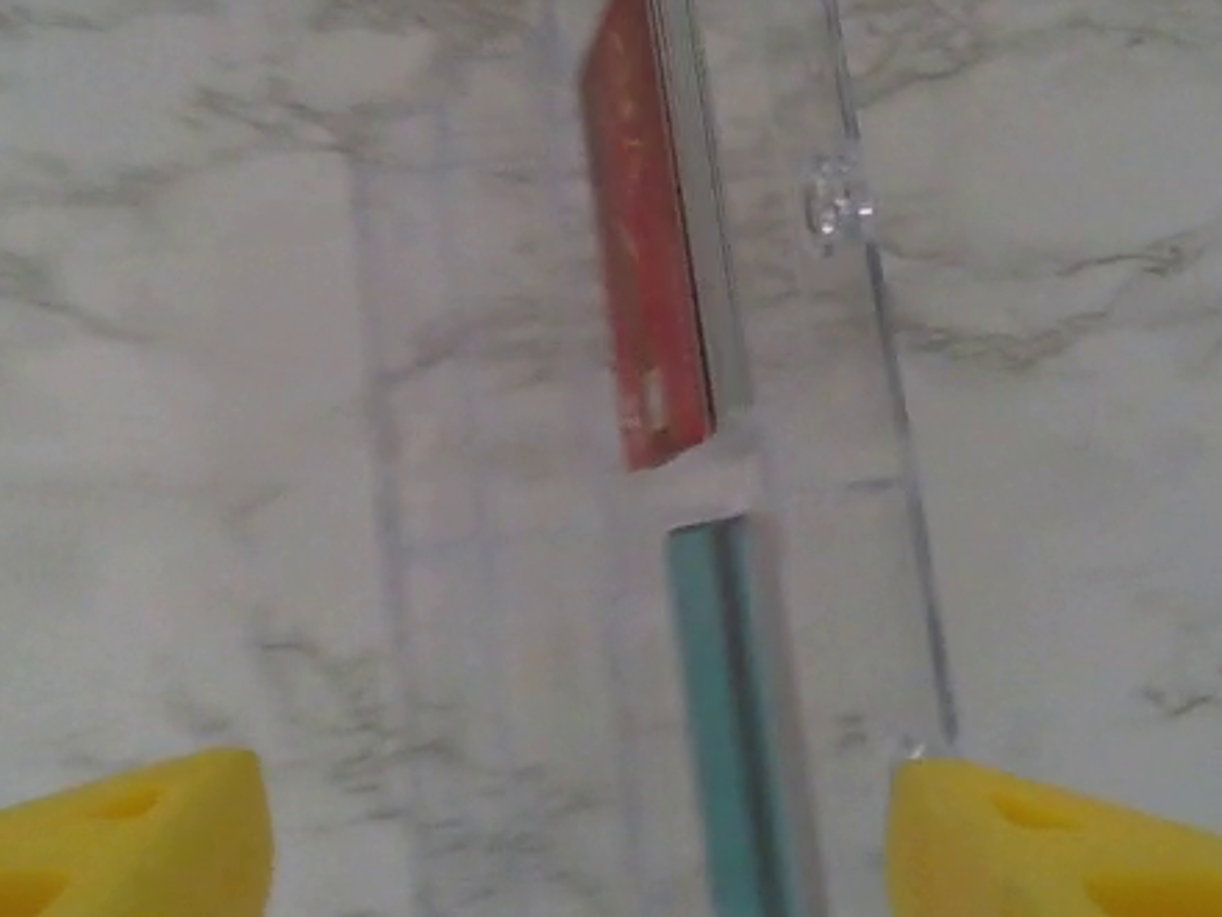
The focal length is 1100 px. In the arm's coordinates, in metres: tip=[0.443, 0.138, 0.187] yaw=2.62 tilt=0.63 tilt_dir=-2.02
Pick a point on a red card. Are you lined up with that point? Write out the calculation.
Red card: at (642, 243)
Going straight down, the gripper lands at: (618, 684)
Offset right in the image ≈ 0.006 m
Offset up in the image ≈ 0.078 m
Image right, in the arm's axes = (cos(yaw), sin(yaw)) = (cos(2.62), sin(2.62)) = (-0.867, 0.498)
Image up, in the arm's axes = (-sin(yaw), cos(yaw)) = (-0.498, -0.867)
Move = offset right * image right + offset up * image up = 0.006 * (-0.867, 0.498) + 0.078 * (-0.498, -0.867) = (-0.044, -0.065) m
New position = tip + move = (0.443, 0.138) + (-0.044, -0.065) = (0.399, 0.073) m
Distance to move = sqrt((-0.044)^2 + (-0.065)^2) = 0.078 m
Lined up (within 0.02 m)? 0.078 >= 0.02, so no
